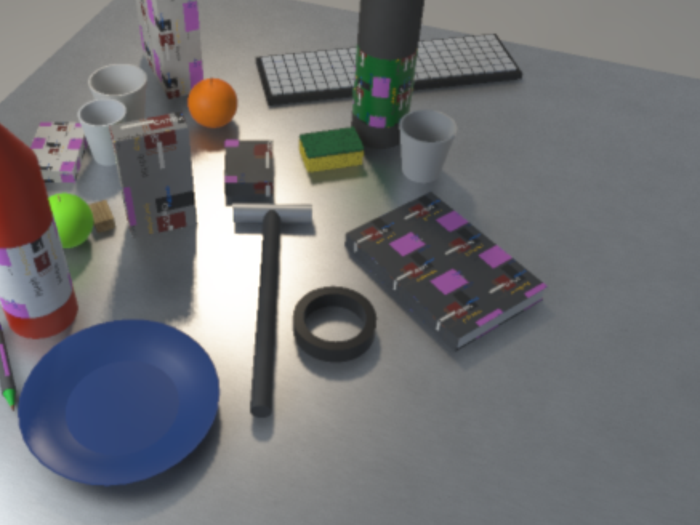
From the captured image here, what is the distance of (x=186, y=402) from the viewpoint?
911 mm

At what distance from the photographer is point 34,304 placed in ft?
3.04

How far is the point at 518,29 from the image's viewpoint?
2781mm

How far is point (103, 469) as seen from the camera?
837 mm

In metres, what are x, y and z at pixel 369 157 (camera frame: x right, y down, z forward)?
(0.028, -0.159, 1.250)

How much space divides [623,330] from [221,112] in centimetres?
64.9

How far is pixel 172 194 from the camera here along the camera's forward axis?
107.2cm

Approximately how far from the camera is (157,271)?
1060 mm

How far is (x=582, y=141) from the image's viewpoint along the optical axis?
51.32 inches

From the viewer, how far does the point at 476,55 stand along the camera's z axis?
1.43 m

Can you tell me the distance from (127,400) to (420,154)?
21.04 inches

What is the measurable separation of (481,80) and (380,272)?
49.5 cm

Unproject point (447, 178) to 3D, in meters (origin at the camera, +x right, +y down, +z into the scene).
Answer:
(0.142, -0.123, 1.224)

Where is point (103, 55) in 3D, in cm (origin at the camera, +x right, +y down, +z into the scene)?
(-43.3, -36.5, 141.4)

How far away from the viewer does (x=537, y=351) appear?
1.00 m
